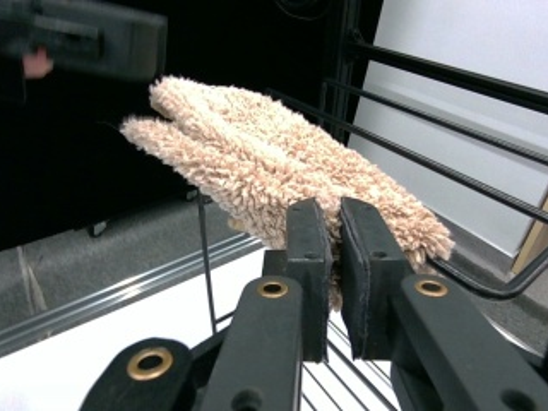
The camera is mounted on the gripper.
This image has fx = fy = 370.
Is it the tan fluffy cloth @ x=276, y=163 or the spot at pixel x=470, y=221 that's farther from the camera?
the spot at pixel x=470, y=221
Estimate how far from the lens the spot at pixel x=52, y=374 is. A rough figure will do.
36cm
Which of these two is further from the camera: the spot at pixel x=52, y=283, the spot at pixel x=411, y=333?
the spot at pixel x=52, y=283
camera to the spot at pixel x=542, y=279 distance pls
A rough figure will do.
129cm
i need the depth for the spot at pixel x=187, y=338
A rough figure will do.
40cm
